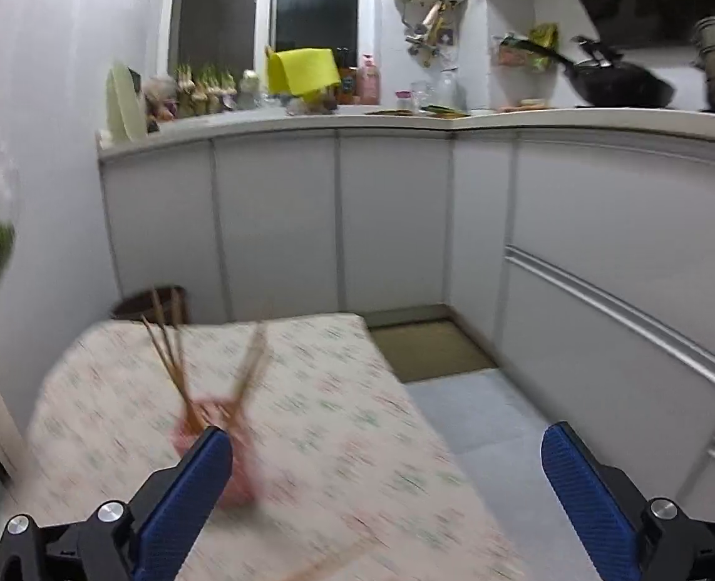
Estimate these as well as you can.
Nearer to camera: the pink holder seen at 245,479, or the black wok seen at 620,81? pink holder
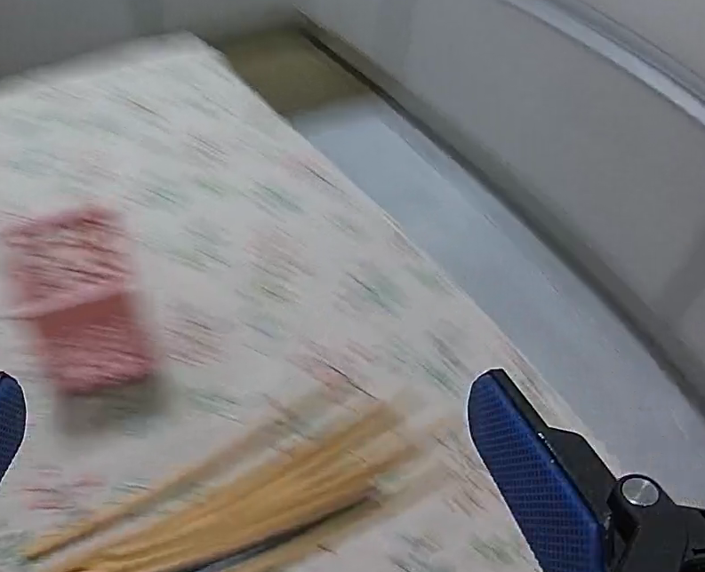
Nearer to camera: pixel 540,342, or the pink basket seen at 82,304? pink basket seen at 82,304
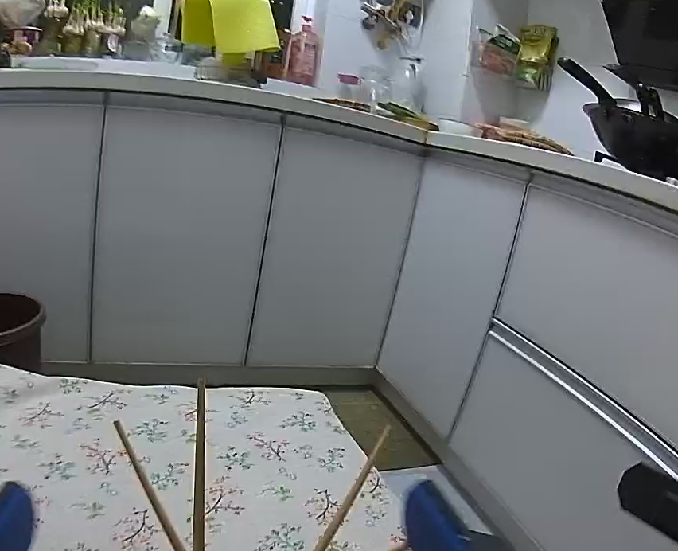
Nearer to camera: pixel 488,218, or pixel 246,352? pixel 488,218
